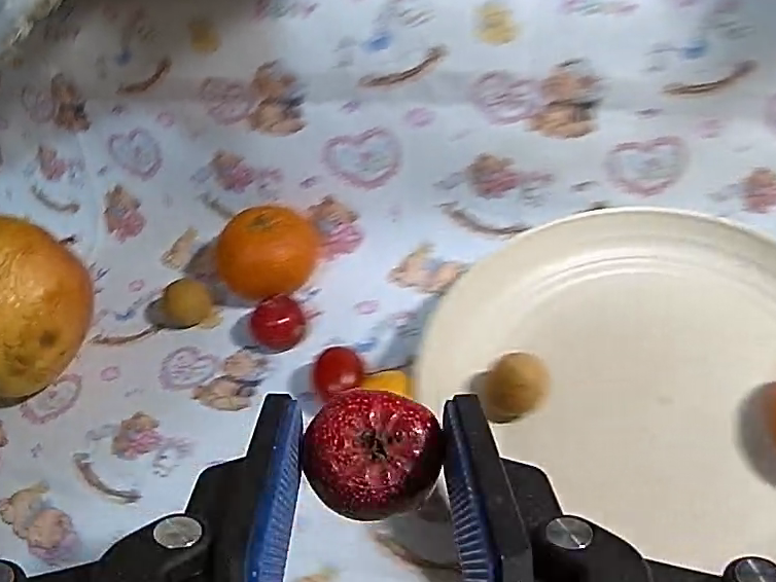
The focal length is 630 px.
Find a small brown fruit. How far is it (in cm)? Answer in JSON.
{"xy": [515, 384], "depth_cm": 22.4}
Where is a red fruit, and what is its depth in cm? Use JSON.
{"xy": [372, 455], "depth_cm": 11.4}
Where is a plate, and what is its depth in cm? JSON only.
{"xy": [639, 276], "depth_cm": 27.1}
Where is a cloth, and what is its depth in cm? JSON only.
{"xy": [577, 131], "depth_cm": 26.6}
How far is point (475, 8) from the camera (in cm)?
24.1
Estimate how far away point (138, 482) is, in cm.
23.3
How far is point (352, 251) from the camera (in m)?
0.325
